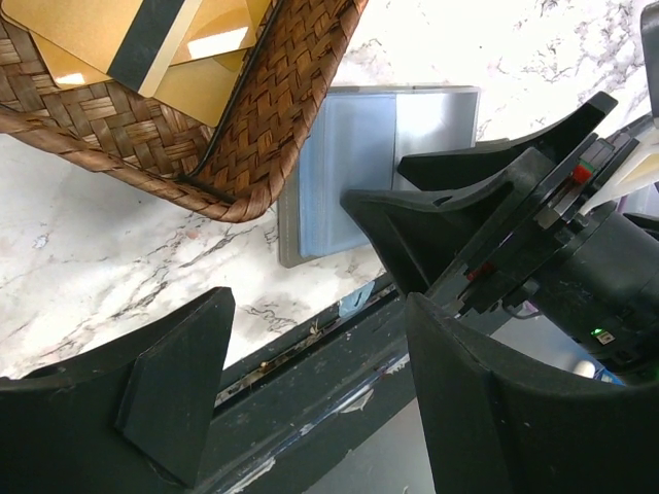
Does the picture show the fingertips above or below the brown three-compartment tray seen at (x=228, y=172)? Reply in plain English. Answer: In the picture, the fingertips are below the brown three-compartment tray seen at (x=228, y=172).
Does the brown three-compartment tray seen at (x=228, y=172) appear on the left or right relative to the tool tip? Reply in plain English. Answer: Left, that's it.
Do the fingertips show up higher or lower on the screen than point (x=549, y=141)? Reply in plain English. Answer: In the picture, the fingertips appear lower than point (x=549, y=141).
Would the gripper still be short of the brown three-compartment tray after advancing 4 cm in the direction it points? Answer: yes
